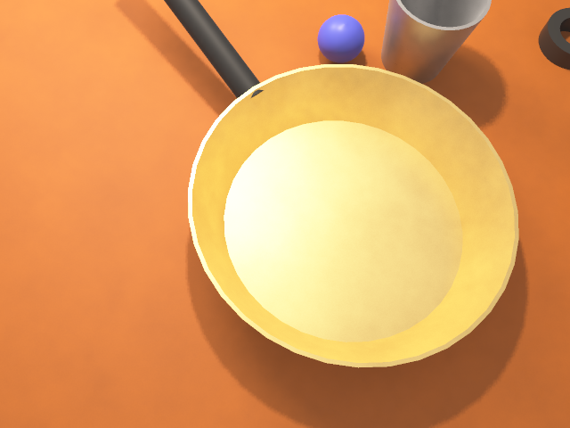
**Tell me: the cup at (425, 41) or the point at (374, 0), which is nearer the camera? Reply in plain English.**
The cup at (425, 41) is the nearer one.

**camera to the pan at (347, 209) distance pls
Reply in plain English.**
The pan at (347, 209) sits about 55.6 cm away.

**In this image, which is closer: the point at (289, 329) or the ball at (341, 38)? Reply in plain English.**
The point at (289, 329) is nearer the lens.

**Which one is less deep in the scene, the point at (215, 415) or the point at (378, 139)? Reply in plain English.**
The point at (215, 415) is nearer the lens.

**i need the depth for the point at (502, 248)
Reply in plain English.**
It's about 51.9 cm away.

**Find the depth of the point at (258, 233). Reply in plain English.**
Estimated at 54.0 cm.

